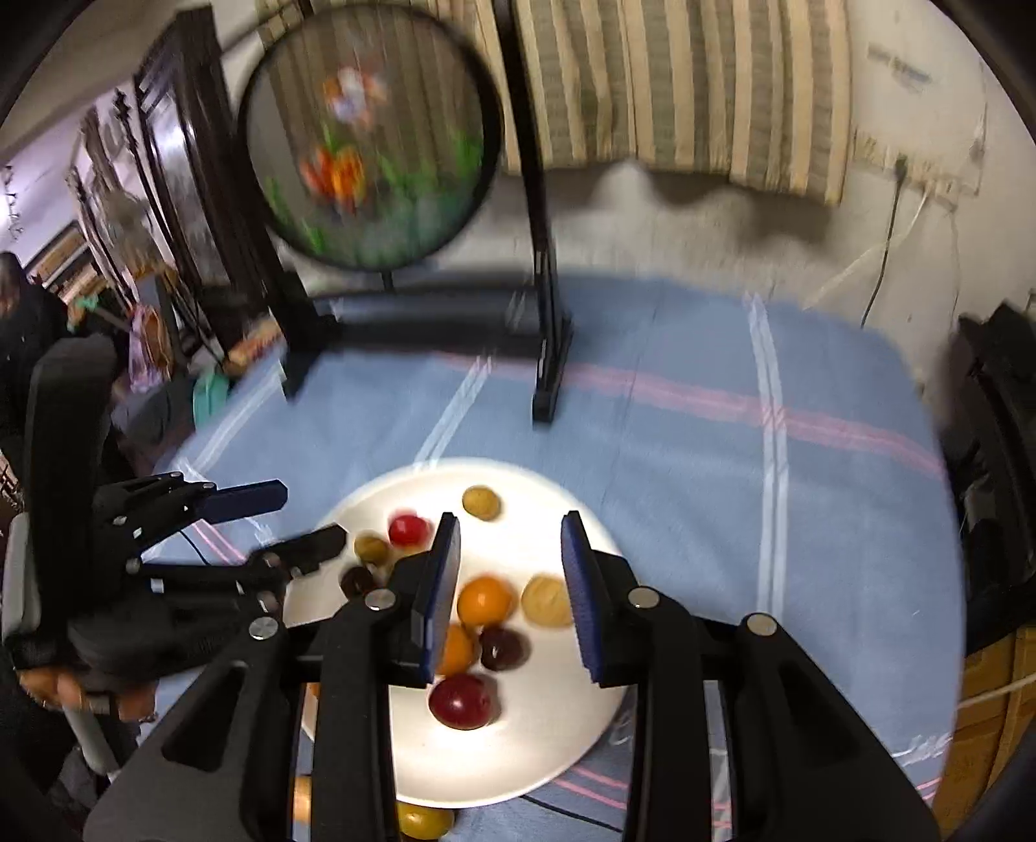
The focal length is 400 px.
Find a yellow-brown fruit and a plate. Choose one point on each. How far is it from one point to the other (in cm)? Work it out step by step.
Yellow-brown fruit: at (481, 502), depth ~ 29.4 cm
Plate: at (570, 726), depth ~ 18.5 cm
Offset in the image plane ~ 13.4 cm
Depth offset = 29.4 - 18.5 = 10.9 cm
Distance = sqrt(offset in the image plane**2 + depth offset**2) = sqrt(13.4**2 + 10.9**2) = 17.3 cm
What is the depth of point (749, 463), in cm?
28.9
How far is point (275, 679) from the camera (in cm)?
4.9
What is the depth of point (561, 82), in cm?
55.5
